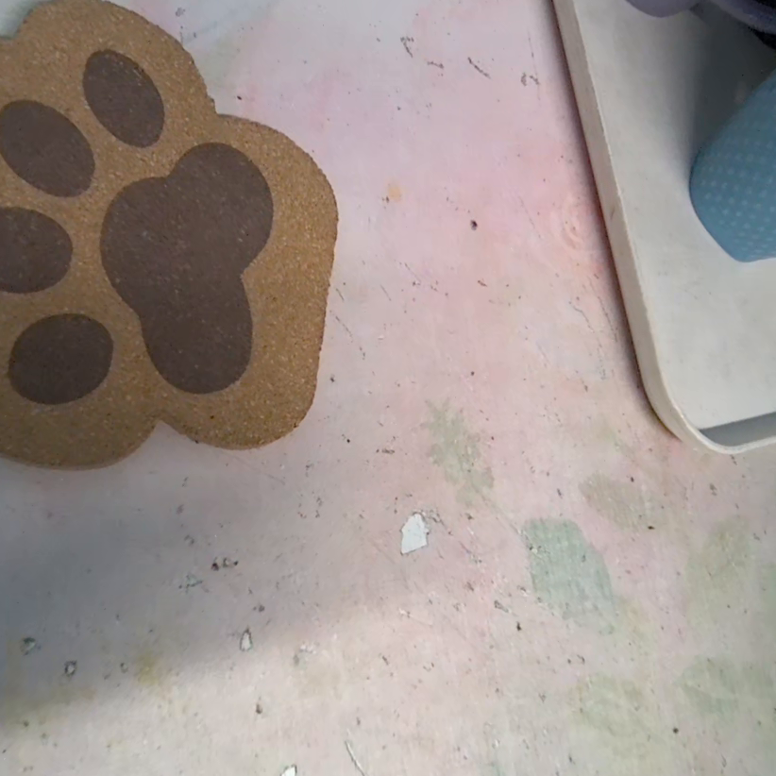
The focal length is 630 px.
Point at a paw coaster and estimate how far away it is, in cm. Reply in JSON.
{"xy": [79, 227], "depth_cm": 16.0}
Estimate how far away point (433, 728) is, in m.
0.192
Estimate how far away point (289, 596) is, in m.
0.176
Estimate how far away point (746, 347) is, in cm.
28.3
